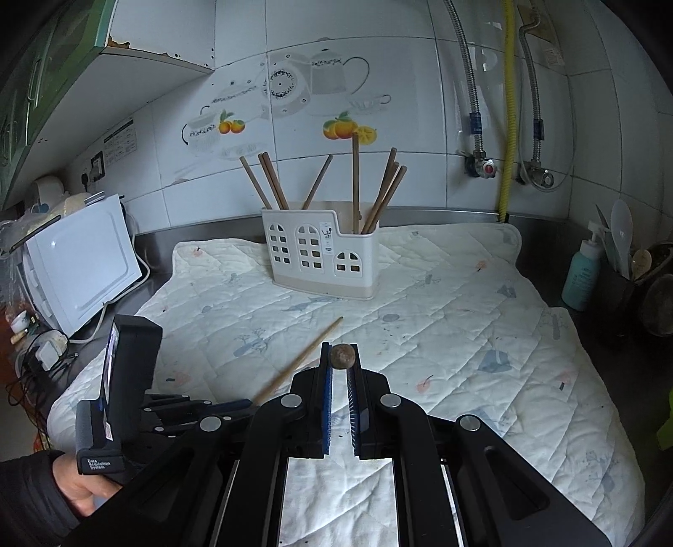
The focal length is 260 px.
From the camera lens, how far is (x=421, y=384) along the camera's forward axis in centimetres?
25.0

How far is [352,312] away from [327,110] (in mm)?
370

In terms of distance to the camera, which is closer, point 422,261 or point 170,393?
point 170,393

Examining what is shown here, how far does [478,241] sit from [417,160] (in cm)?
19.7

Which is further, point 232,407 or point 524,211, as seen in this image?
point 524,211

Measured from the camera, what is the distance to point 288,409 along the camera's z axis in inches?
2.80

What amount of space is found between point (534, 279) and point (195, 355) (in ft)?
2.027

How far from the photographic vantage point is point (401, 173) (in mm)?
276

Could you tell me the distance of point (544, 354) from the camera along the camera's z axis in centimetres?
24.2

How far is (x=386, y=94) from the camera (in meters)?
0.373

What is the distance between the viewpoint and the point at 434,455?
5.2cm

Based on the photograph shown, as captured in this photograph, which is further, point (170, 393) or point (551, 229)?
point (551, 229)

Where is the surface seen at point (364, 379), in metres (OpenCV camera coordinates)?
(0.011, 0.034, 0.090)

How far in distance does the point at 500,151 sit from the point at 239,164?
0.533 m

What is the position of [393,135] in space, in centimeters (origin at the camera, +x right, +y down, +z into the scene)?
(10.8, -27.7, 41.2)

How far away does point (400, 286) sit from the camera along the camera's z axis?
0.434 m

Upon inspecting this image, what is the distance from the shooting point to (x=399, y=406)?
7.2 centimetres
